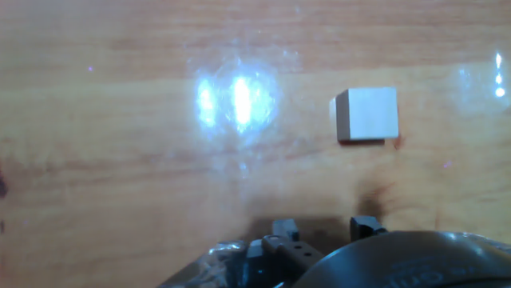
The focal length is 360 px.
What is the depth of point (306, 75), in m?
0.411
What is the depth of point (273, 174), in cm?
40.6
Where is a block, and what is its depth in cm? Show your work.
Pixel: (366, 105)
Endpoints: (336, 115), (397, 112)
Size in the image = sqrt((397 - 336)^2 + (115 - 112)^2) = 61 px
Physical size ≈ 6.2 cm
Depth = focal length * physical size / size in the image = 360 * 6.2 / 61 = 36.6 cm
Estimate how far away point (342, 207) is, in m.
0.407
